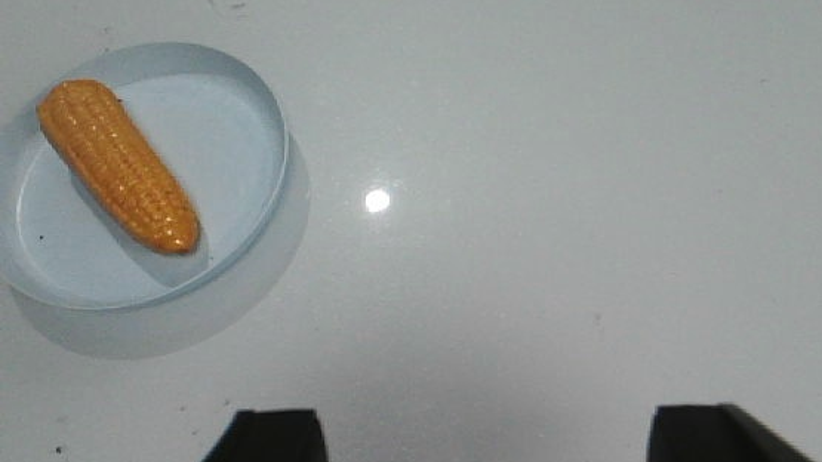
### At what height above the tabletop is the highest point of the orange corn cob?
43 millimeters.

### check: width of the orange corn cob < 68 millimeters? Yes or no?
Yes.

